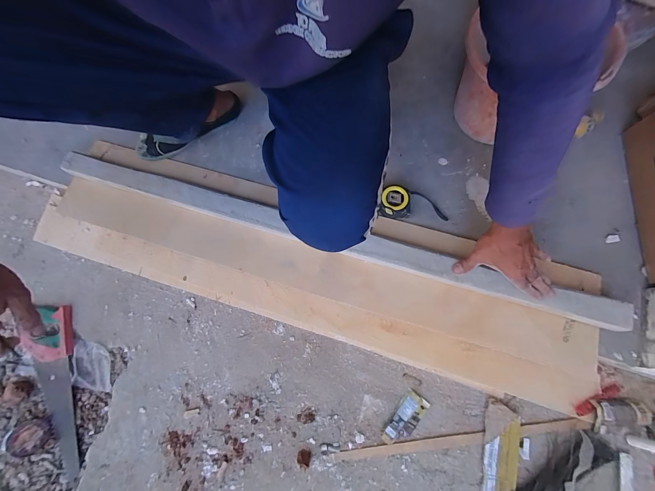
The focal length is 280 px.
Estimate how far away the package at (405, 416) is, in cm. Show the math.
Edge pixels: (419, 395), (388, 443)
True size ≈ 12.4 cm
Size in the image = √((419 − 388)² + (443 − 395)²) = 57 px
Distance = focal length × true size ÷ size in the image = 280 × 12.4 ÷ 57 = 60.9 cm
